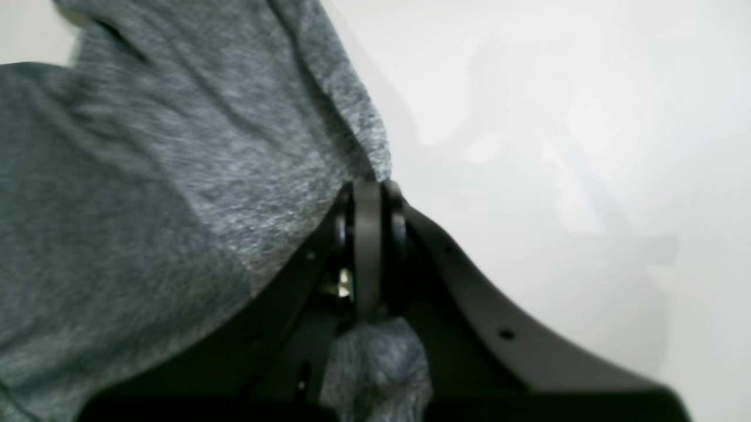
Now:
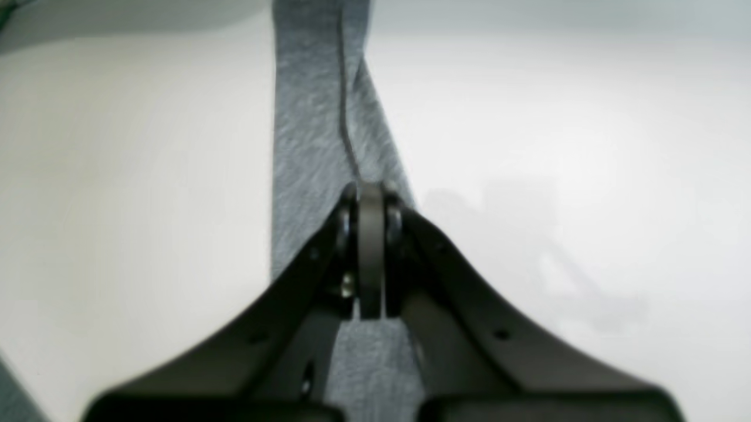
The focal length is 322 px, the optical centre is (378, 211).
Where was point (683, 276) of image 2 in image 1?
[516, 136]
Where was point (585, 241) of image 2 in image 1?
[413, 99]
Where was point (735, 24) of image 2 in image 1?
out of view
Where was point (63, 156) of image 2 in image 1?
out of view
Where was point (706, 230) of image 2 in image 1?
[555, 75]
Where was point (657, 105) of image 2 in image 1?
out of view
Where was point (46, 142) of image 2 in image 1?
out of view
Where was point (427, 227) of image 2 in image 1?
on the gripper
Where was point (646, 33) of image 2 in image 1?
out of view
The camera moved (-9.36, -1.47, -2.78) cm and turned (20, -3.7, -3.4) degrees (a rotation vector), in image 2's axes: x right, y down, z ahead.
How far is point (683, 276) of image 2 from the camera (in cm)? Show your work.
Match in image 1: (516, 136)
Lens distortion: small
Corrected for the turn = (516, 136) rotated by (-20, 3.7, 3.4) degrees = (540, 258)
Shift in x = 540 − 683 = -143 px
Pixels from centre = 540 − 378 = 162 px
Depth = (focal length × move right − pixels from centre × move ahead) ÷ shift = (322 × (-9.36) − 162 × (-2.78)) ÷ (-143) = (-3013.92 − (-450.36)) ÷ (-143) = -2563.56 ÷ (-143) = 17.9 cm
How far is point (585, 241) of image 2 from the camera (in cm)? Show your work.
Match in image 1: (413, 99)
Lens distortion: small
Corrected for the turn = (413, 99) rotated by (-20, 3.7, 3.4) degrees = (435, 218)
Shift in x = 435 − 585 = -150 px
Pixels from centre = 435 − 378 = 57 px
Depth = (focal length × move right − pixels from centre × move ahead) ÷ shift = (322 × (-9.36) − 57 × (-2.78)) ÷ (-150) = (-3013.92 − (-158.46)) ÷ (-150) = -2855.46 ÷ (-150) = 19.0 cm
